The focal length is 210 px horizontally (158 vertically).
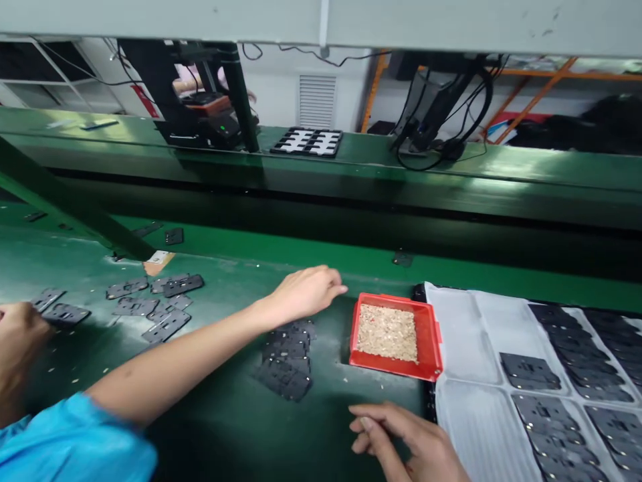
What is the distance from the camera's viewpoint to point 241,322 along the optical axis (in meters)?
0.242

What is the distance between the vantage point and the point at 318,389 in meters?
0.301

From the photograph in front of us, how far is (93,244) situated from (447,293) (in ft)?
2.679

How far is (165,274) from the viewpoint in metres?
0.430

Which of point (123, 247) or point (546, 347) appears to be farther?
point (123, 247)

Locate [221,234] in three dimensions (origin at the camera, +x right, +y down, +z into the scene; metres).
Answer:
(-0.260, -0.020, 0.528)

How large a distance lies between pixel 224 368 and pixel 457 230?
67.6 cm

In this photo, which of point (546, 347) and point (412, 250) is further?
point (412, 250)

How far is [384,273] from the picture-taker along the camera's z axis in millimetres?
471

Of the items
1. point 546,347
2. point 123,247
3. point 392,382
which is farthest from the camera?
point 123,247

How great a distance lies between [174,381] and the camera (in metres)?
0.200

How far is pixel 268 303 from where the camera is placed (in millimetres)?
261

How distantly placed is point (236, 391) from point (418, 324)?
32.3 centimetres

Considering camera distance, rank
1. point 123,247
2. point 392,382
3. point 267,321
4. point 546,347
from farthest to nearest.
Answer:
point 123,247 → point 546,347 → point 392,382 → point 267,321

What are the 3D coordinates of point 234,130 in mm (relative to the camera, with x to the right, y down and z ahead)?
(-359, -602, 856)

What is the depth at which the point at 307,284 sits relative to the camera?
10.97 inches

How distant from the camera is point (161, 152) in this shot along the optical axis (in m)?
0.917

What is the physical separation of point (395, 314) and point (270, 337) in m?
0.234

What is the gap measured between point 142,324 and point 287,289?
12.07 inches

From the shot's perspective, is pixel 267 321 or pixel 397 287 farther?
pixel 397 287

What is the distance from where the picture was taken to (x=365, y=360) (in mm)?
327

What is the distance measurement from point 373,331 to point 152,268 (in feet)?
1.607

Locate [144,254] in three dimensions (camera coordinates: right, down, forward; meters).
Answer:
(-0.398, 0.041, 0.447)
